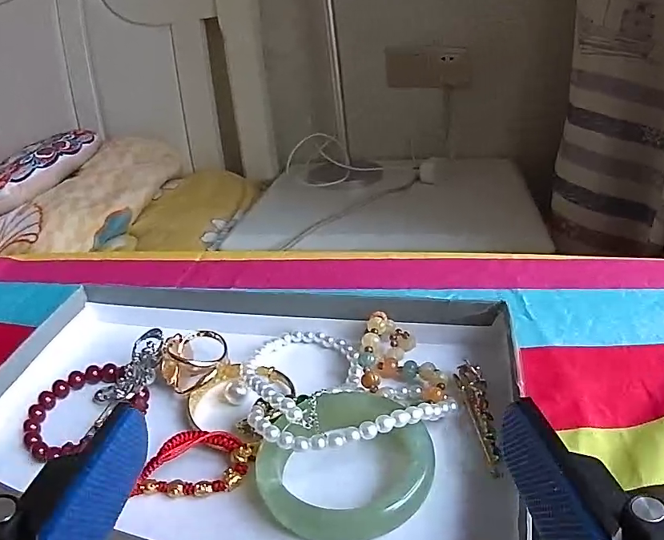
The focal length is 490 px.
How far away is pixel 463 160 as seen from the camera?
1.01m

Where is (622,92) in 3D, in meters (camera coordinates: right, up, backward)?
(0.430, 0.263, -0.604)

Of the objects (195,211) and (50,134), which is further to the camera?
(50,134)

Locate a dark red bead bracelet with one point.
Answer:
(34, 430)

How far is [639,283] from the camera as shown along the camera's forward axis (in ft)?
1.03

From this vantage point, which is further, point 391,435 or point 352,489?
point 391,435

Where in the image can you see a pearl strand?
(364, 430)

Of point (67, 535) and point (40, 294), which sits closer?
point (67, 535)

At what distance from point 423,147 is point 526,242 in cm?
42.0

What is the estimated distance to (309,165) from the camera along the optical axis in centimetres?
101.8

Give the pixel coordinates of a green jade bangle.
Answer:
[348,518]

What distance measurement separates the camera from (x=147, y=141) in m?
1.07

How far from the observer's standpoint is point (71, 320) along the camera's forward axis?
1.024ft

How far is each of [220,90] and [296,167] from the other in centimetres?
24.9

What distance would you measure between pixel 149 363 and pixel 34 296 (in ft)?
0.72

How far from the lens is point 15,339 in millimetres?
328

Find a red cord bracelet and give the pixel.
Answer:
[187,462]

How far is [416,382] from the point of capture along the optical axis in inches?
9.76

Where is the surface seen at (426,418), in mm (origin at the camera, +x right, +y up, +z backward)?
(42, -65, -207)

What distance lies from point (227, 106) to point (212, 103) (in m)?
0.04

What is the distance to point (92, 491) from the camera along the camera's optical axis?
7.8cm
